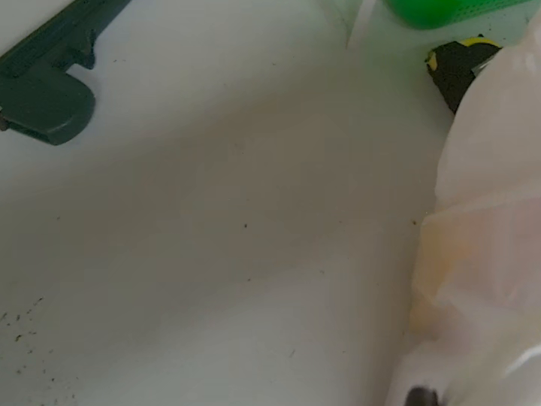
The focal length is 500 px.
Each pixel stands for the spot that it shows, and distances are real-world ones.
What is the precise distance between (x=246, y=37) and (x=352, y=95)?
90 mm

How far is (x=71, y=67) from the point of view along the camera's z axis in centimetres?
38.9

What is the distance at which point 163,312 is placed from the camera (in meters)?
0.34

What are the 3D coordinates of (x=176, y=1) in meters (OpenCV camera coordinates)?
(-0.066, -0.143, 0.409)

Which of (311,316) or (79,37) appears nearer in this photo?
(311,316)

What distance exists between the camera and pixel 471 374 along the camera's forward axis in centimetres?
8.6

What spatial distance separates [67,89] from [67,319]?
0.13 m

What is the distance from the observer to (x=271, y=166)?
0.37m

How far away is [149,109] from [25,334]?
0.14m

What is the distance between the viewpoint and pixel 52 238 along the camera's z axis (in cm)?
35.6

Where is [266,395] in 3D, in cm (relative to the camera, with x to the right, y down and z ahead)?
(0.3, 10.5, 33.0)

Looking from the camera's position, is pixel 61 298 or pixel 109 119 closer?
pixel 61 298

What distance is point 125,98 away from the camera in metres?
0.38

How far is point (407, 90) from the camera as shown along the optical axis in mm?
395

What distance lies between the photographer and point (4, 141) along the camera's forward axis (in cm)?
37.3

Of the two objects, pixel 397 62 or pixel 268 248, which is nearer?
pixel 268 248

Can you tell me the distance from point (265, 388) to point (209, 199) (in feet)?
0.38

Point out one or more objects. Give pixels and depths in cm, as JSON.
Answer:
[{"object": "green pipe wrench", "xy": [58, 55], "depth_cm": 37.0}]
